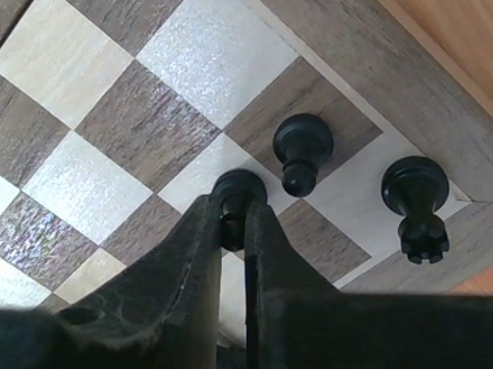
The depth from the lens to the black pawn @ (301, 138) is 0.14 m.
